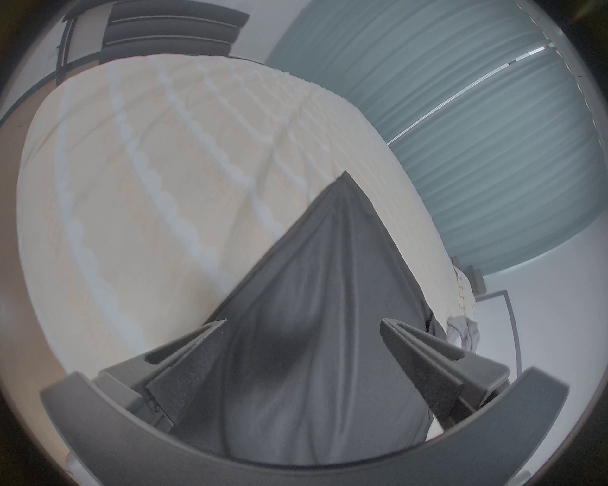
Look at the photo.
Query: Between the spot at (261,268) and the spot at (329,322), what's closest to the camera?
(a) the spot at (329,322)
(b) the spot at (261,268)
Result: (b) the spot at (261,268)
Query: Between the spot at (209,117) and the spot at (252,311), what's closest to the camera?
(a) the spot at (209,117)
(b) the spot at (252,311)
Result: (b) the spot at (252,311)
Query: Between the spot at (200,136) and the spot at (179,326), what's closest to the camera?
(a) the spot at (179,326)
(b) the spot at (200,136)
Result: (a) the spot at (179,326)
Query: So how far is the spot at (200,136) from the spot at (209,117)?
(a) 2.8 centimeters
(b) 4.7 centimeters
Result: (b) 4.7 centimeters
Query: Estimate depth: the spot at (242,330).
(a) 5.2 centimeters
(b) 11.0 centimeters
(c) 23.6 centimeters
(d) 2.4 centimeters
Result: (b) 11.0 centimeters
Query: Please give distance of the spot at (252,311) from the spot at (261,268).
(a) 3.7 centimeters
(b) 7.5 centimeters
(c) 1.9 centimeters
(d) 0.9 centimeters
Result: (a) 3.7 centimeters
